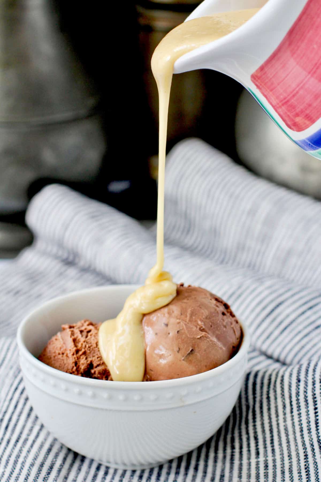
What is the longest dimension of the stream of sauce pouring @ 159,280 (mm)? Roughly 185 millimetres.
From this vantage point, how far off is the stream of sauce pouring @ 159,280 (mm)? Roughly 463 millimetres.
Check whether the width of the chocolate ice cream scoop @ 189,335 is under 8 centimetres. Yes.
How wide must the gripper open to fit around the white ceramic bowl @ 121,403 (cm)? Roughly 10.2 centimetres.
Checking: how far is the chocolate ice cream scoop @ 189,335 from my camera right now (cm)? Roughly 43.8 centimetres.
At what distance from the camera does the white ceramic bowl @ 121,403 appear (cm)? Roughly 40.8 centimetres.
